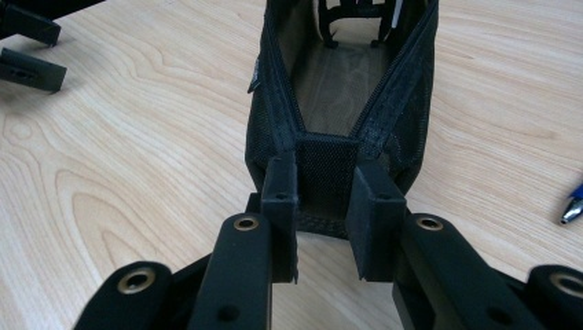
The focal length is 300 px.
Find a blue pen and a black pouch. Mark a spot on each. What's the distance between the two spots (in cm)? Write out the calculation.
Blue pen: at (574, 209), depth ≈ 14.6 cm
Black pouch: at (341, 90), depth ≈ 22.8 cm
Offset across the image ≈ 12.8 cm
Depth offset = 22.8 − 14.6 = 8.2 cm
Total distance = √(offset across the image² + depth offset²) = √(12.8² + 8.2²) = 15.2 cm
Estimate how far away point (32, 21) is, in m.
0.290
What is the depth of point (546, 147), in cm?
18.3
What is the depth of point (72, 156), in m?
0.204
